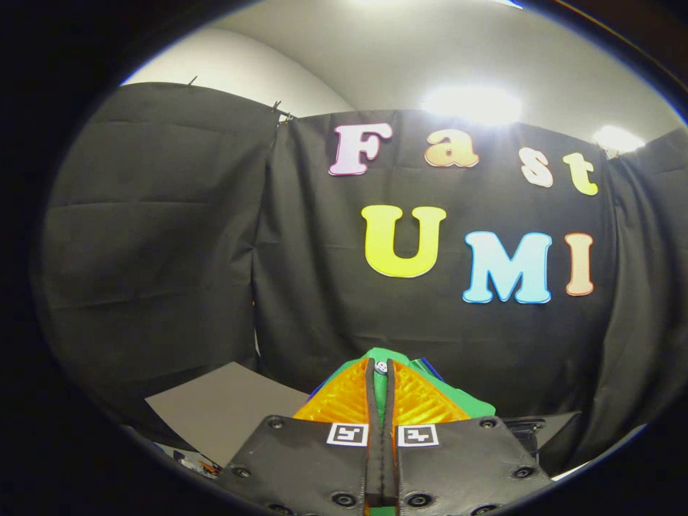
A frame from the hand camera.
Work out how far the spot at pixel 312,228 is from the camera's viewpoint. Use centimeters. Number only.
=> 93.2
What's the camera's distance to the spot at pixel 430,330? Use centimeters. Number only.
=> 78.1
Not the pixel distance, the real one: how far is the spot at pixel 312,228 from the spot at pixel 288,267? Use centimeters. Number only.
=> 20.2
